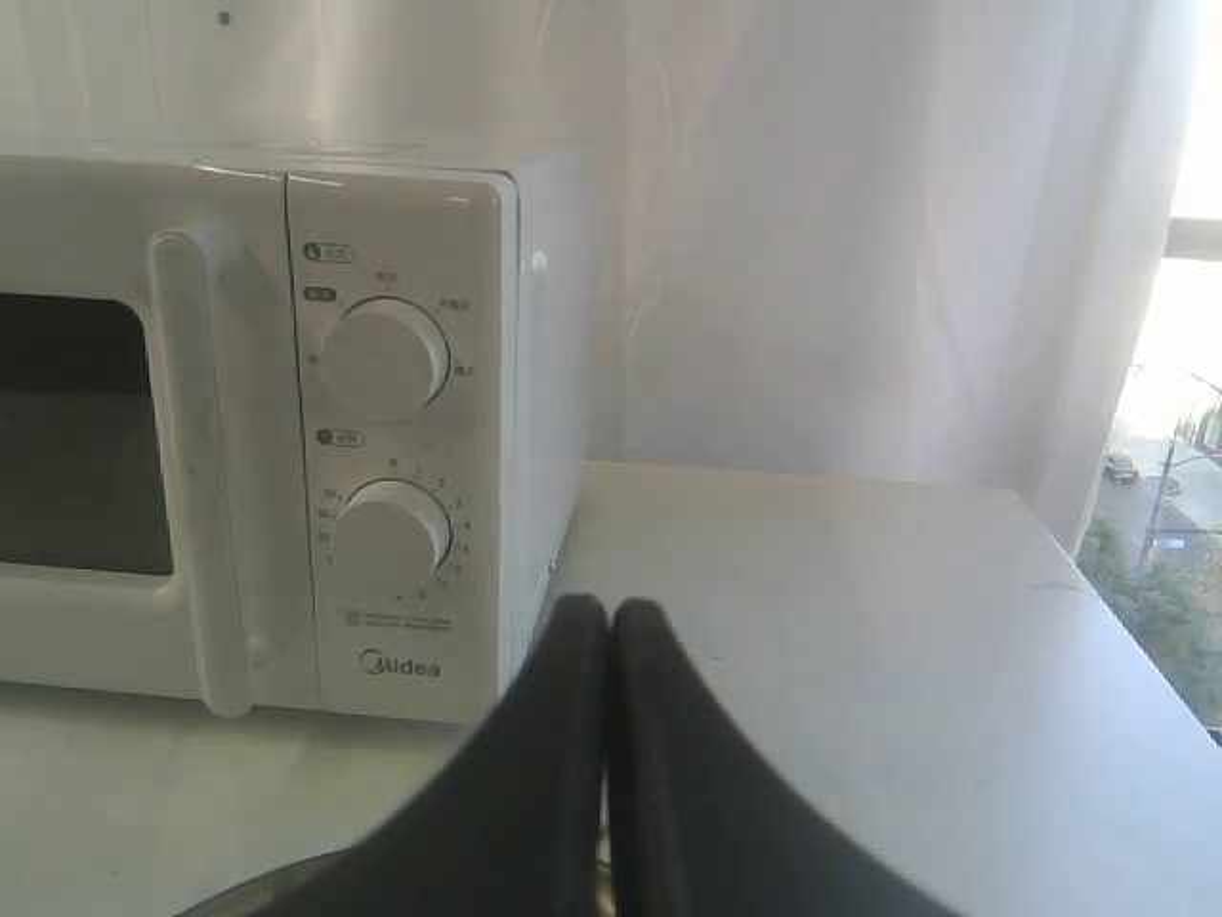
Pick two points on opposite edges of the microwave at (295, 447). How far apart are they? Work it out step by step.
Physical size ≈ 19.9 cm
Edge pixels: (295, 161), (295, 705)
Size in pixels = 705 − 161 = 544 px
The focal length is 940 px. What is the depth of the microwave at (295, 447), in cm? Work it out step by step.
Distance = focal length × physical size / size in pixels = 940 × 19.9 / 544 = 34.4 cm
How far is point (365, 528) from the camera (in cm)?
31.8
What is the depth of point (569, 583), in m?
0.487
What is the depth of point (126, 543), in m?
0.352
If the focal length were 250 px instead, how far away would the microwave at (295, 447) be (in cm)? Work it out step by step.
Distance = focal length × physical size / size in pixels = 250 × 19.9 / 544 = 9.1 cm
